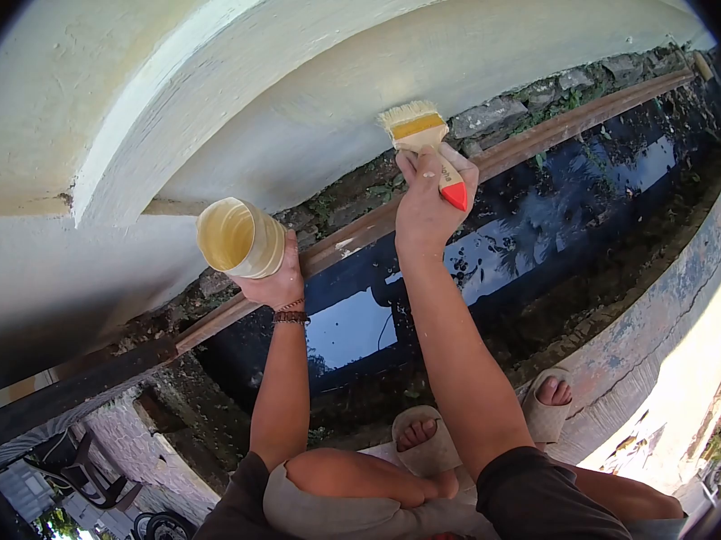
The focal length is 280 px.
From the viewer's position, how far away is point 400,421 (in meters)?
0.46

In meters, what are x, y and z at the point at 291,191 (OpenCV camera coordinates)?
(-0.120, -0.136, 0.459)

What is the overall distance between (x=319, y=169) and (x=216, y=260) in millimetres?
223

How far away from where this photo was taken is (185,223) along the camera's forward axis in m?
0.30

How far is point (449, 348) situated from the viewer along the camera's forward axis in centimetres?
24.4

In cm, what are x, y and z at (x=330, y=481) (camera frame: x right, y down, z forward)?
(-2.6, 18.7, 19.2)

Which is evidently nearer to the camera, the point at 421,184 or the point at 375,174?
the point at 421,184

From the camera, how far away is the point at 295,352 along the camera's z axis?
1.212 ft

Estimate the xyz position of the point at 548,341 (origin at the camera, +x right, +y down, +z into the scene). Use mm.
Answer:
(399, 149, 477)

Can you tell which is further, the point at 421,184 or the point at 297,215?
the point at 297,215

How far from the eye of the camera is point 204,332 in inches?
18.64

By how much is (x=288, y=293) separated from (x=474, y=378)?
0.852ft

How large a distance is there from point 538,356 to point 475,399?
33.8cm

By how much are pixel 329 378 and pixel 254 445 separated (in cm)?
61.4

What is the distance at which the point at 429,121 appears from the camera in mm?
291

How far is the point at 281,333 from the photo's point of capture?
0.37 metres

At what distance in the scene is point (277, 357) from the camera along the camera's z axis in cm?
35.9

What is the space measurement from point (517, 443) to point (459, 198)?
0.25 meters

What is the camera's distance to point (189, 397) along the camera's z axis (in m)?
0.62

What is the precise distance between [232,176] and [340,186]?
0.865 ft
